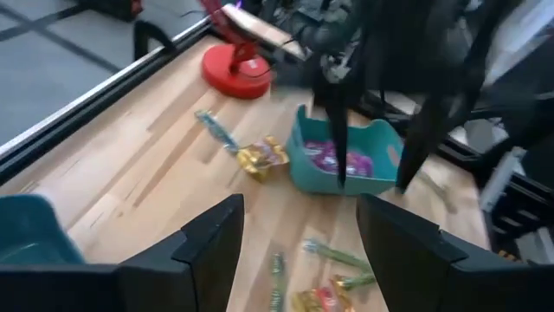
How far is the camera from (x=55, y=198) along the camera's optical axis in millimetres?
339

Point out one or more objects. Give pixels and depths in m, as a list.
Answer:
- gold candy (259, 159): 0.479 m
- green stick (213, 130): 0.489 m

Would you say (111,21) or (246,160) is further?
(111,21)

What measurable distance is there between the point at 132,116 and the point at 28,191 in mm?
171

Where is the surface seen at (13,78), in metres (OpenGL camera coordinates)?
(-1.330, 0.401, -1.392)

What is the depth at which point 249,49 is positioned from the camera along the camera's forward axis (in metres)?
0.530

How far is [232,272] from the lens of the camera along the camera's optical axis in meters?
0.089

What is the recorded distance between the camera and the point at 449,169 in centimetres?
66.6

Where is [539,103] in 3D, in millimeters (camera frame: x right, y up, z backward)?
(503, 106, -535)

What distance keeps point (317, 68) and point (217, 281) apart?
0.172 m

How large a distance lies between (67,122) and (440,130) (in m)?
0.458

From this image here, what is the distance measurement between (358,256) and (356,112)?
0.369 m

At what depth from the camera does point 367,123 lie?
0.668 metres

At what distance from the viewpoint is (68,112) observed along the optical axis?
40.0 centimetres

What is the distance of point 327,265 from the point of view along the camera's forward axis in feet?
1.339

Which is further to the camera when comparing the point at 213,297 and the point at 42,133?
the point at 42,133

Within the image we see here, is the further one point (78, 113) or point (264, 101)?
point (264, 101)

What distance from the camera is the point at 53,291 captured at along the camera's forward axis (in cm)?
3.5
